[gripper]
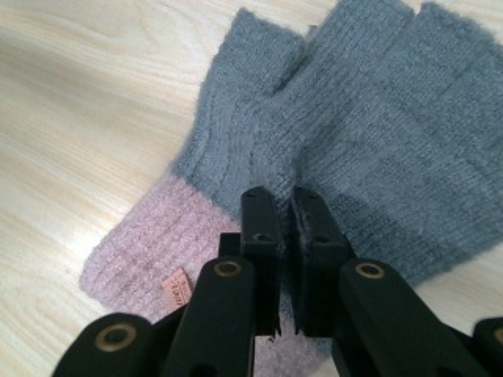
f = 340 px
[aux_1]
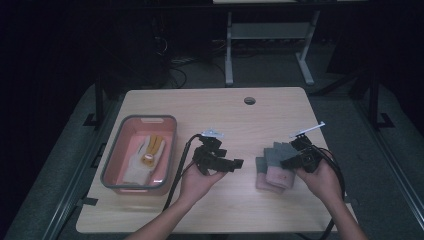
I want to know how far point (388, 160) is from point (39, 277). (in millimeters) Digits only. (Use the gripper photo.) 198
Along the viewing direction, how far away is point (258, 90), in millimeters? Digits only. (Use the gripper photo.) 101
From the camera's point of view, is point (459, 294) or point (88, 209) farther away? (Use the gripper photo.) point (88, 209)
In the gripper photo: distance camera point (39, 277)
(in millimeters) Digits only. 195
